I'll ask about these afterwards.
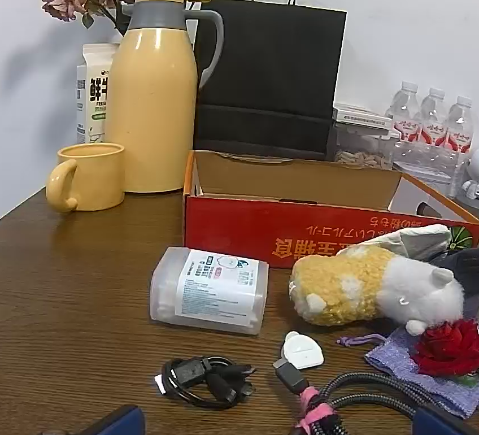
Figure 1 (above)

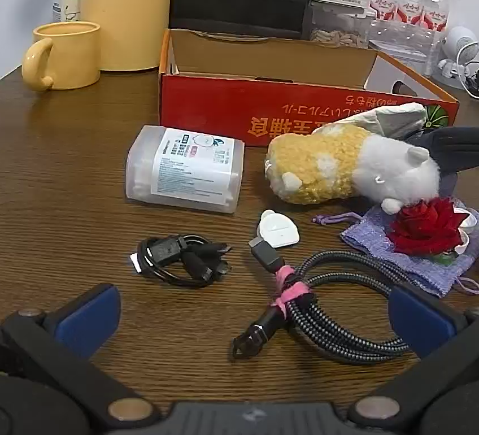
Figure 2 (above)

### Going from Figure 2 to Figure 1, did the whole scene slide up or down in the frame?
Down.

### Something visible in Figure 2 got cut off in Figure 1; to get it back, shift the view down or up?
Down.

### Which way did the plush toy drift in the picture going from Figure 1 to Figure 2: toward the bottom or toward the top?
Toward the top.

